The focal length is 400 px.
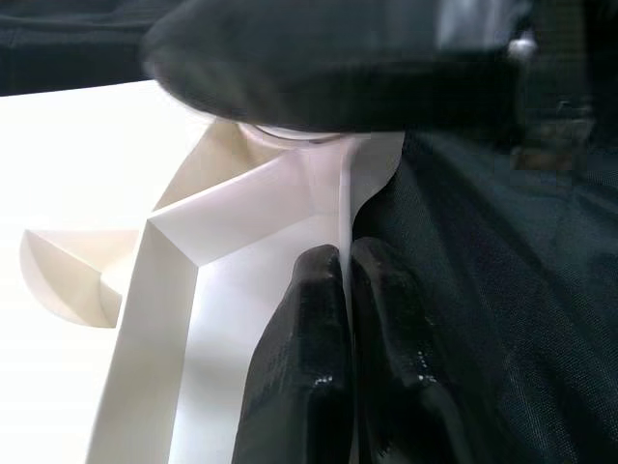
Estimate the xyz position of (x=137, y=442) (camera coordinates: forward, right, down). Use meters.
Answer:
(0.094, -0.042, 0.051)

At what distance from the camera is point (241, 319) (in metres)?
0.121

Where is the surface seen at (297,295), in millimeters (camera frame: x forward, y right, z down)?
(65, -3, 11)

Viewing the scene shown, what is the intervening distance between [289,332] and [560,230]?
10.4cm

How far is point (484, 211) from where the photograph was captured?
12.7 centimetres

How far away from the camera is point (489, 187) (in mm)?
131

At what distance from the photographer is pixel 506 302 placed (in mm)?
113

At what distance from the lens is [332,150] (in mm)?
100

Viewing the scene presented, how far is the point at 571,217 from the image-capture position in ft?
0.407

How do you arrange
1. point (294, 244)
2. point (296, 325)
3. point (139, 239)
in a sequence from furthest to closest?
1. point (294, 244)
2. point (139, 239)
3. point (296, 325)

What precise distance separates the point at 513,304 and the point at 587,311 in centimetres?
1.9

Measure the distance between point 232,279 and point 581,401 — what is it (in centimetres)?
10.2

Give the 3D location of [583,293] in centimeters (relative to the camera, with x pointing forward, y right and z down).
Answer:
(11.2, 7.7, 1.8)

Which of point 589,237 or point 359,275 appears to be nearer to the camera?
point 359,275

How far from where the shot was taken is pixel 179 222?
0.114m

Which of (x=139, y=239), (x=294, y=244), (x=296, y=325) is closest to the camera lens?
(x=296, y=325)

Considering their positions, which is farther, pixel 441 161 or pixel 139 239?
pixel 441 161

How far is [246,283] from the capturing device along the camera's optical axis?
12.8 cm

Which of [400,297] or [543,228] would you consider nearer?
[400,297]

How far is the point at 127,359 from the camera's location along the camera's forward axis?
0.303 ft

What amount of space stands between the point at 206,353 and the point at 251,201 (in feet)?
0.157
